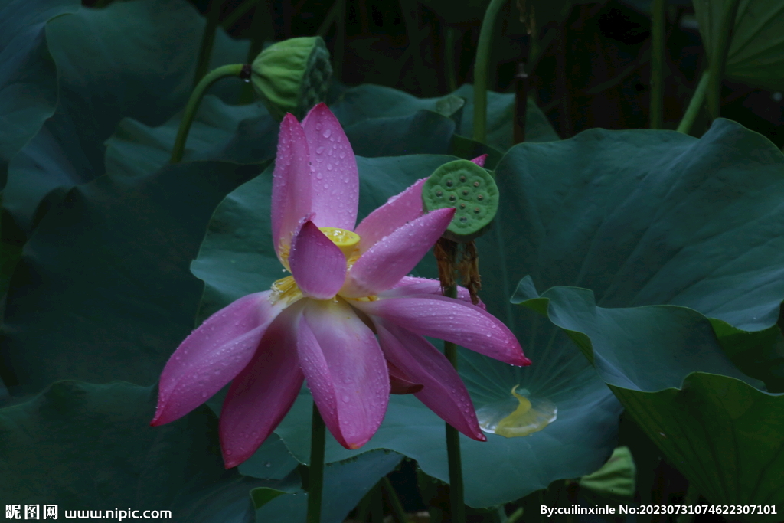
The estimated depth of the pink petal with water droplets at (451, 324) from the camera is 33.0 inches.
The distance from the camera to the green lotus seed pod at (462, 197) is 32.7 inches.
From where the picture was taken, pixel (416, 361) is about 33.8 inches away.
The estimated distance from the green lotus seed pod at (462, 197) to the pink petal with water droplets at (451, 324) is 4.3 inches.
The distance from the camera to pixel (366, 378) is 32.5 inches.
